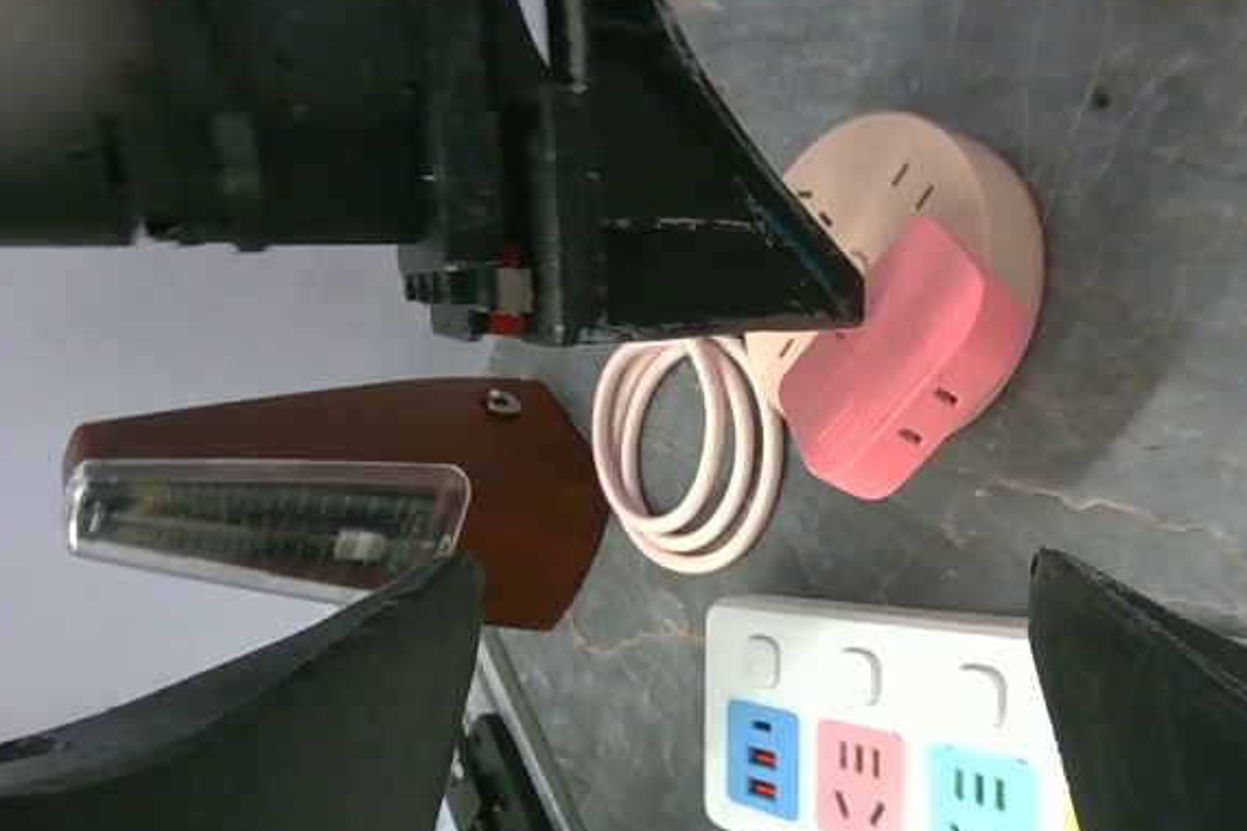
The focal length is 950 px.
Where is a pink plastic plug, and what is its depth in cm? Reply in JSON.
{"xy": [898, 379], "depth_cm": 22.6}
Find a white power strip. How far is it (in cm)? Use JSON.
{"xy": [884, 762], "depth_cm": 27.0}
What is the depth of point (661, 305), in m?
0.205
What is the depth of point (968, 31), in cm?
29.8
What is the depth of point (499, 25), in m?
0.187
